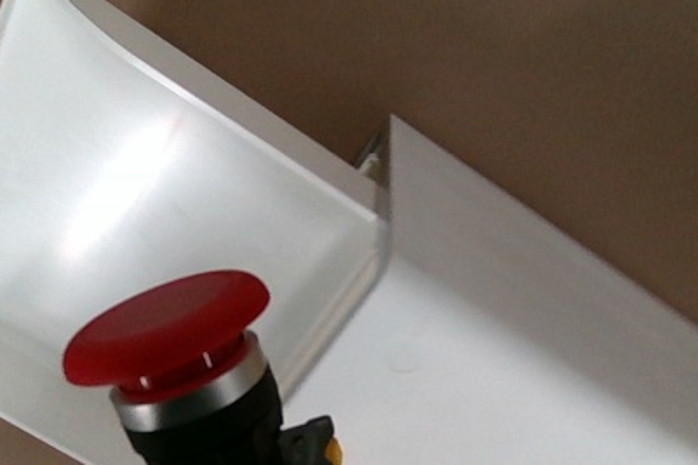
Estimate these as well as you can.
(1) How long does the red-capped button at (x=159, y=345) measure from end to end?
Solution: About 3.7 cm.
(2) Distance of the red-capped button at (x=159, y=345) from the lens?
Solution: The camera is 11.1 cm from the red-capped button at (x=159, y=345).
